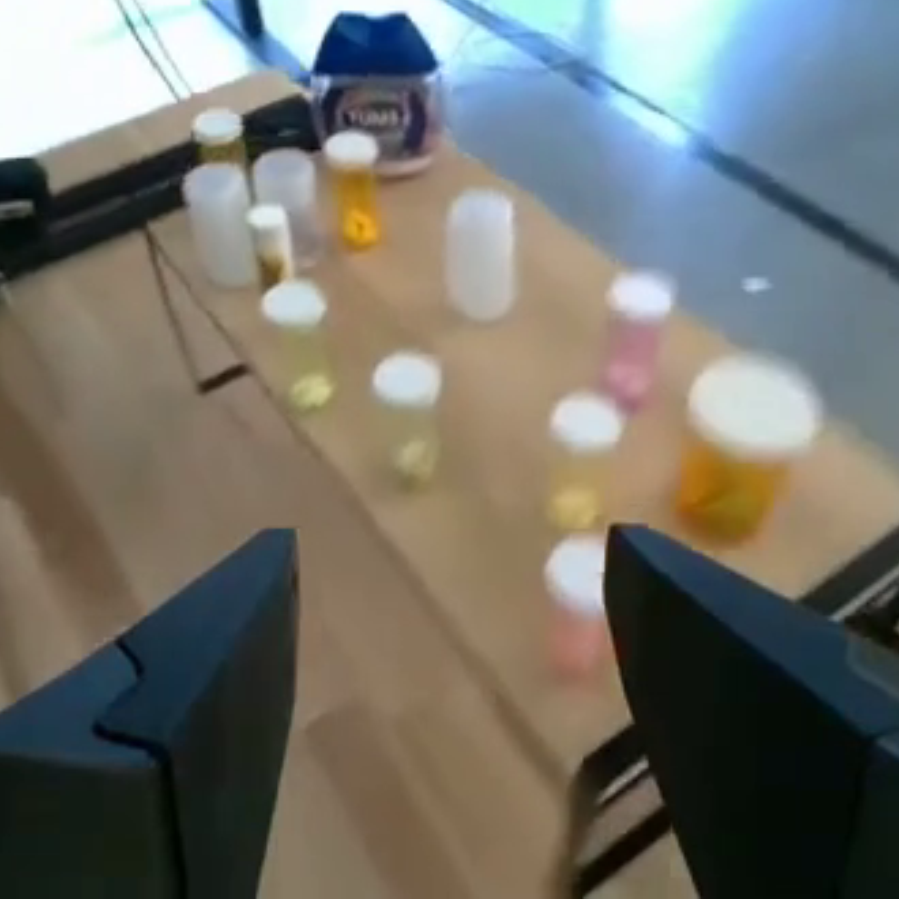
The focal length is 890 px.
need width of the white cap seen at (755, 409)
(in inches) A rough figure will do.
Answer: Best guess: 2 inches.
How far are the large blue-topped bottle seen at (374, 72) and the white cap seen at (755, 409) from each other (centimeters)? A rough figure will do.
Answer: 28 centimeters or so.
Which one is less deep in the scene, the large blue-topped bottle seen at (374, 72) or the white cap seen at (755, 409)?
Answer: The closer one is the white cap.
